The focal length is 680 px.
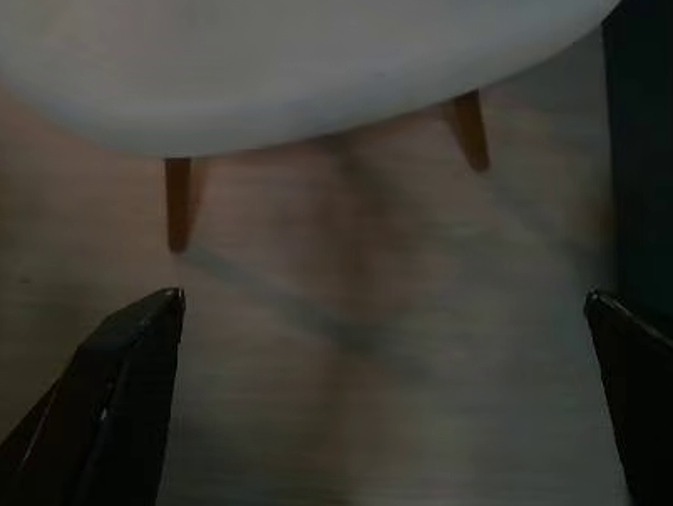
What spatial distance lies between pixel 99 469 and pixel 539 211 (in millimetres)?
763

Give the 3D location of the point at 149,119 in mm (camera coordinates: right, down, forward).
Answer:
(-89, -63, 320)

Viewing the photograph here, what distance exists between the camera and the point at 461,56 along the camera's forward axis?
32.1cm

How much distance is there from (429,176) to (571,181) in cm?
16.8

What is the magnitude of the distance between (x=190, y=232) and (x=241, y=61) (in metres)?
0.46

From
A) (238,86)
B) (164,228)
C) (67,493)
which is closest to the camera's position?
(67,493)

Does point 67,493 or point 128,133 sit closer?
point 67,493

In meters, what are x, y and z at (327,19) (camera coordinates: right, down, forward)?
(-0.004, -0.112, 0.321)

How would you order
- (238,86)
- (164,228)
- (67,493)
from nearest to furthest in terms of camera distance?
1. (67,493)
2. (238,86)
3. (164,228)

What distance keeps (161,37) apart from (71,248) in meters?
0.52

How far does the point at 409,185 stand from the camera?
0.78m

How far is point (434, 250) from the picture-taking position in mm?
768

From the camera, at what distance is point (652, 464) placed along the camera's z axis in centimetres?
9.0

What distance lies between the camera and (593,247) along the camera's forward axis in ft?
2.56

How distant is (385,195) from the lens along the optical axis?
0.78 meters

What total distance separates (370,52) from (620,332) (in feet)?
0.80

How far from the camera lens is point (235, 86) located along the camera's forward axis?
317 mm

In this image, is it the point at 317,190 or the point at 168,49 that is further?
the point at 317,190

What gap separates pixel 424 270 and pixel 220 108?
1.571 feet

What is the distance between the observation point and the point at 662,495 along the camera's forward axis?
87mm

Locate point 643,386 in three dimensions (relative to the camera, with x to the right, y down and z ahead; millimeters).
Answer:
(41, 18, 92)

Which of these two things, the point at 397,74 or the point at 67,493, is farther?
the point at 397,74

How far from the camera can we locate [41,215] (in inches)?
31.52
